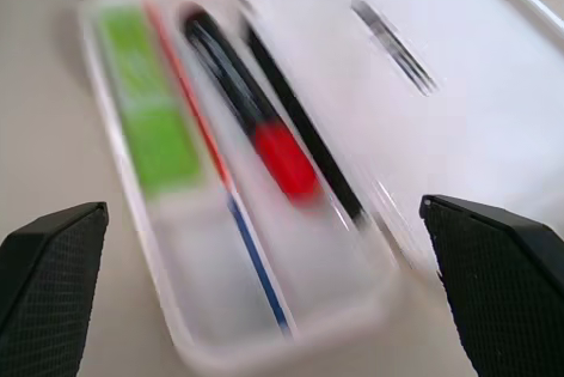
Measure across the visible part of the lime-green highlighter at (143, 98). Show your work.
True size ≈ 2.8 cm
Edge pixels: (118, 107), (172, 89)
Apparent size = sqrt((172 - 118)^2 + (107 - 89)^2) = 57 px
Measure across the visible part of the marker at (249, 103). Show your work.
True size ≈ 1.8 cm
Edge pixels: (233, 114), (264, 94)
Apparent size = sqrt((264 - 233)^2 + (114 - 94)^2) = 37 px
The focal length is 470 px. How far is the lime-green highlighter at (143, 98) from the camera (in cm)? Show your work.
Depth = focal length * true size / apparent size = 470 * 2.8 / 57 = 23.1 cm
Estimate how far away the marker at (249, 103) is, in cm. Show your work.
Depth = focal length * true size / apparent size = 470 * 1.8 / 37 = 22.9 cm
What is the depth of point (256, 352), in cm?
16.3
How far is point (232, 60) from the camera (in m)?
0.244
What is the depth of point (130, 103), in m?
0.232
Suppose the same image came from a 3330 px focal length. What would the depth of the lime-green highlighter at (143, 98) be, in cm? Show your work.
Depth = focal length * true size / apparent size = 3330 * 2.8 / 57 = 163.6 cm
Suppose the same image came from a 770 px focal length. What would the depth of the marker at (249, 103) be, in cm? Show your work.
Depth = focal length * true size / apparent size = 770 * 1.8 / 37 = 37.5 cm
